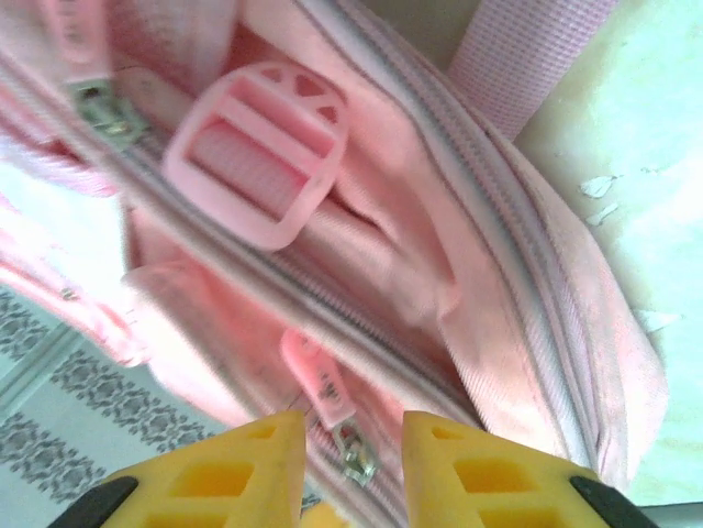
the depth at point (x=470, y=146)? Estimated at 8.6 cm.
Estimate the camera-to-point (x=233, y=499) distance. I'd estimate 5.8 cm.
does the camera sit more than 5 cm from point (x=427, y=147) yes
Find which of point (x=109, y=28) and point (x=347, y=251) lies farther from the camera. Point (x=347, y=251), I'd say.
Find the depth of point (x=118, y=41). The depth is 9.2 cm.
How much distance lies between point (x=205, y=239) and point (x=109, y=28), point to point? Somewhere around 4.9 cm.
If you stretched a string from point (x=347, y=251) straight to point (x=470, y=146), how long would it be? It comes to 4.4 cm.
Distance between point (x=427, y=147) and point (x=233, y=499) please Approximately 7.1 cm.
